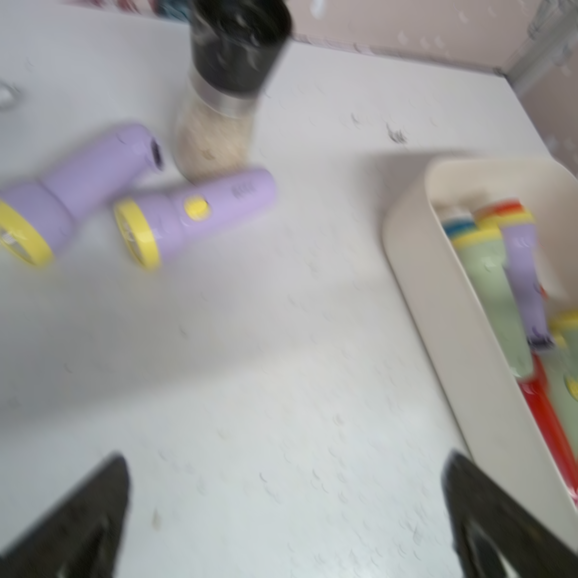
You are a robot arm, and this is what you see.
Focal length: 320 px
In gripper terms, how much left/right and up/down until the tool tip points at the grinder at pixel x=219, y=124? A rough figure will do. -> Move the gripper 5 cm to the left and 8 cm up.
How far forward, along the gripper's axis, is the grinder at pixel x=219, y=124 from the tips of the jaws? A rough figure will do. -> It's 19 cm.
